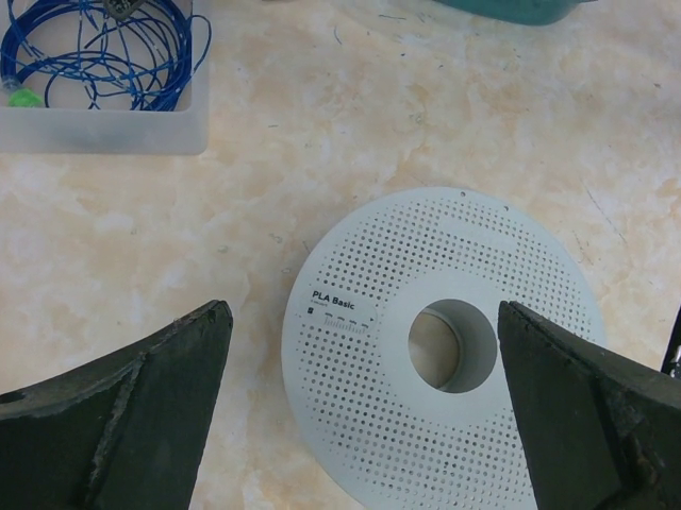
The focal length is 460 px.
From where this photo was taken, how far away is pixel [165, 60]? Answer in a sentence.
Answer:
It's about 14.1 inches away.
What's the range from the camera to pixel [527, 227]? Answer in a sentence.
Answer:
That's 11.4 inches.
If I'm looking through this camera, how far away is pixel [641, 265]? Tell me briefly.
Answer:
Approximately 14.5 inches.
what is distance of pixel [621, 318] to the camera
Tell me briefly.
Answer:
Somewhere near 14.0 inches.
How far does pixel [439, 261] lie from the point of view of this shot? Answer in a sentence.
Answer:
It's 10.9 inches away.
